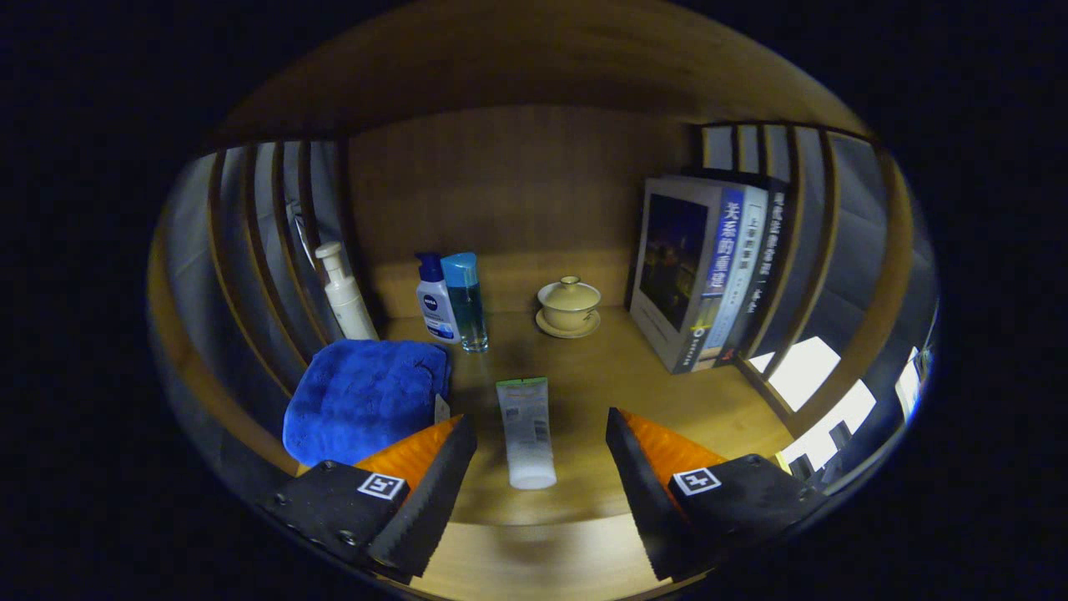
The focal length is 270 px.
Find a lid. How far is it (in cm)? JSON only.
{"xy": [569, 295], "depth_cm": 34.0}
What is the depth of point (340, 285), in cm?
26.7
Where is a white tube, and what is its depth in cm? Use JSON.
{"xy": [521, 393], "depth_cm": 26.4}
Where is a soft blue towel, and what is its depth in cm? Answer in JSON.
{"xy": [361, 406], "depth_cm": 18.8}
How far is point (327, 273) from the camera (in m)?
0.260
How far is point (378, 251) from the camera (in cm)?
36.0
